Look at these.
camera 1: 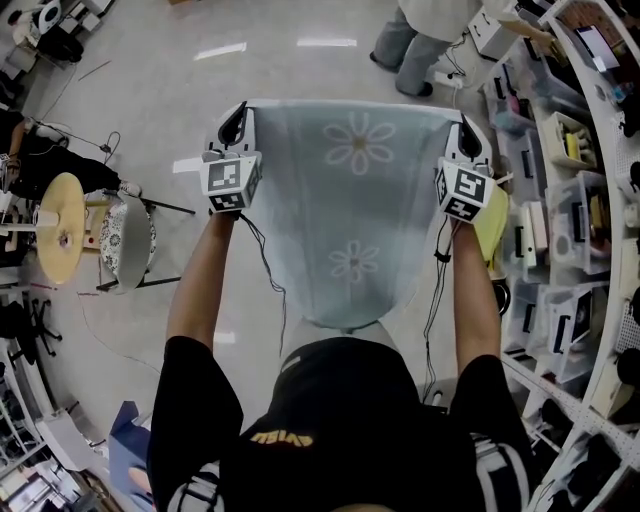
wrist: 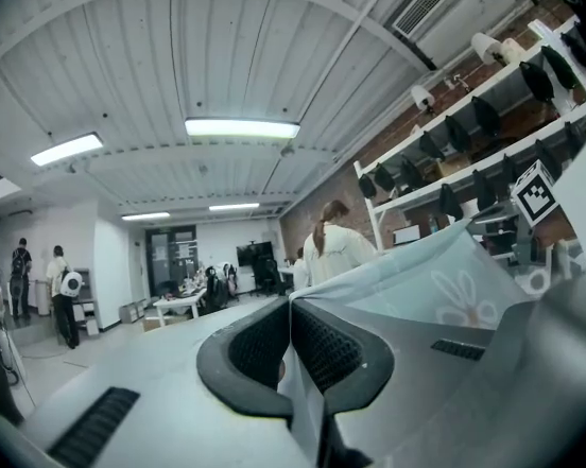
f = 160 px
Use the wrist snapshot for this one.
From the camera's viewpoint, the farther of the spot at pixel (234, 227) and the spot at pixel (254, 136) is the spot at pixel (234, 227).
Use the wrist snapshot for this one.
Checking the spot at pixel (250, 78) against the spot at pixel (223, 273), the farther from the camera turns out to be the spot at pixel (223, 273).
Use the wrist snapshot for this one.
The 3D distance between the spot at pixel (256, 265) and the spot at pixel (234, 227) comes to 1.31 m.
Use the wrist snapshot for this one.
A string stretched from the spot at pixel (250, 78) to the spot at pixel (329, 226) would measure 1.61 m.
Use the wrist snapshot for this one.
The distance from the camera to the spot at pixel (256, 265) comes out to 4.69 m.
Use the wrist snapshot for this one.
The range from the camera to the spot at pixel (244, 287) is 4.82 m.
